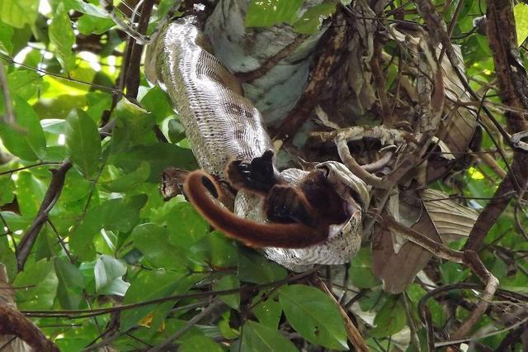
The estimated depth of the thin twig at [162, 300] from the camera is 68 inches.
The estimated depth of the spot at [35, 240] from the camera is 77 inches.
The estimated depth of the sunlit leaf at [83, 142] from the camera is 73 inches.
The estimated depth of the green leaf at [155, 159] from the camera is 77 inches.
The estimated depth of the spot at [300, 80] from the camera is 80 inches.
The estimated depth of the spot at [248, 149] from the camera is 64 inches.
